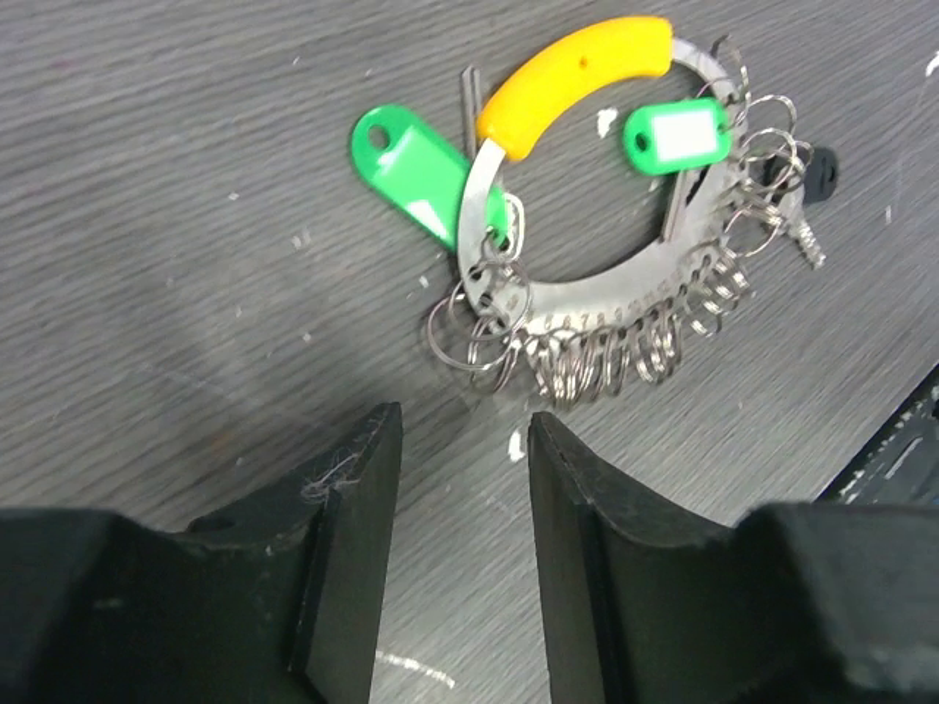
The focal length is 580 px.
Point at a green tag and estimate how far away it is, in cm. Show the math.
Position in the image: (669, 138)
Endpoints: (671, 103), (683, 169)
Apparent span = √((683 − 671)² + (169 − 103)²) = 67 px
Real span ≈ 2.2 cm
Depth = focal length × real span / apparent span = 580 × 2.2 / 67 = 19.0 cm
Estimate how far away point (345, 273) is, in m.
0.142
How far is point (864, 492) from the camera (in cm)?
28.1
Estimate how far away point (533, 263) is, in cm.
17.0
